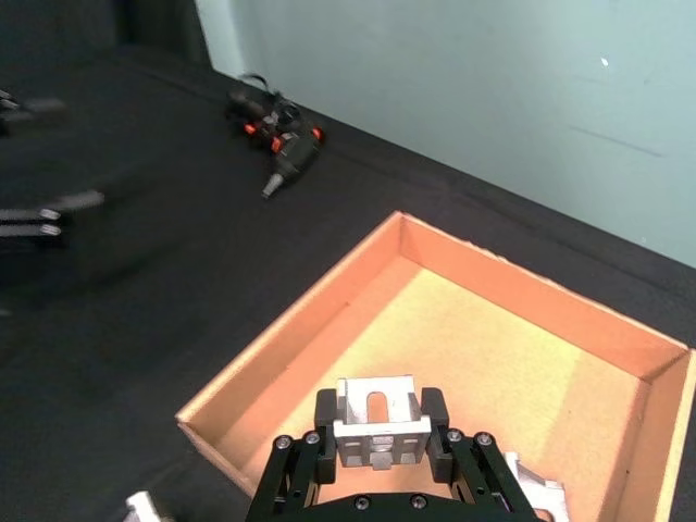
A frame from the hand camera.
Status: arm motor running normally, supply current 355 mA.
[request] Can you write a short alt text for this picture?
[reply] A black robot gripper holds a silver metal bracket over an open, shallow box.
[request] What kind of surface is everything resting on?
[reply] Things are resting on a surface covered in black cloth.
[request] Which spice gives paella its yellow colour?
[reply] Saffron
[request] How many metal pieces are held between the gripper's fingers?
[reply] The gripper is holding one metal piece.
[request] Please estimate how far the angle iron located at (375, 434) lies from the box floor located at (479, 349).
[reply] 16.0 centimetres
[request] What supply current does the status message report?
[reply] The reported supply current is 355 mA.
